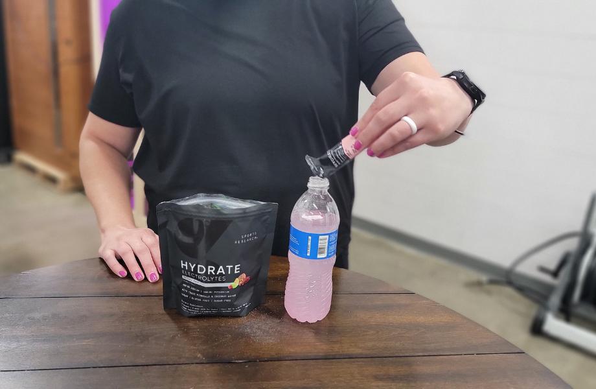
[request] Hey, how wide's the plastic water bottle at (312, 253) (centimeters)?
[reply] Looks like 6.4 centimeters.
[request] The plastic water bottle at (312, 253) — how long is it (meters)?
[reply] Roughly 0.202 meters at its longest.
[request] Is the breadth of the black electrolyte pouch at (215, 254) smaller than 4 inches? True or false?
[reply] False
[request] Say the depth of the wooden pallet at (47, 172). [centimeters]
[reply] 337.2 centimeters, roughly.
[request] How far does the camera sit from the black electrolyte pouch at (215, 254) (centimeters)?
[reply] About 99.7 centimeters from the camera.
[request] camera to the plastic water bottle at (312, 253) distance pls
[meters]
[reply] I'd estimate 0.999 meters.
